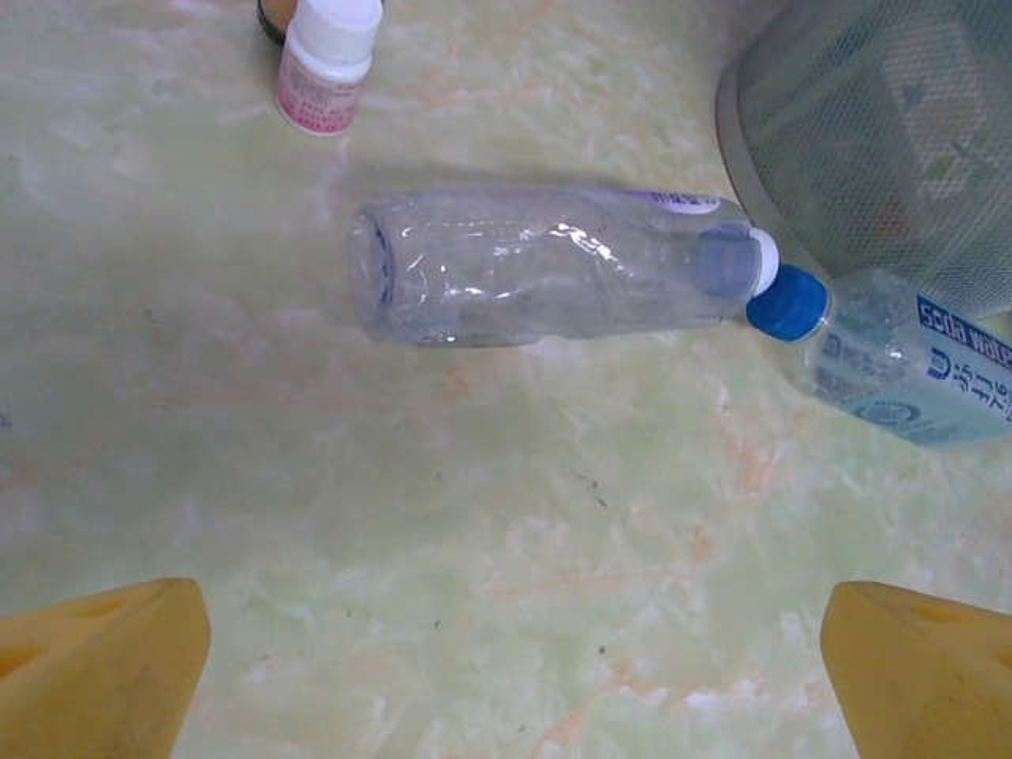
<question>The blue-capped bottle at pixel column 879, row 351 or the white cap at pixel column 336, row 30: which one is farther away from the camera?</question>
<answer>The blue-capped bottle.</answer>
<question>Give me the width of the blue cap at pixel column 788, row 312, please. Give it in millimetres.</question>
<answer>32 mm.</answer>
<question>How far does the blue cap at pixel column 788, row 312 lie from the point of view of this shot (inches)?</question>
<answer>10.7 in.</answer>
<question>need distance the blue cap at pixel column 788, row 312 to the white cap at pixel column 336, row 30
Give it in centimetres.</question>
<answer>21.0 cm.</answer>
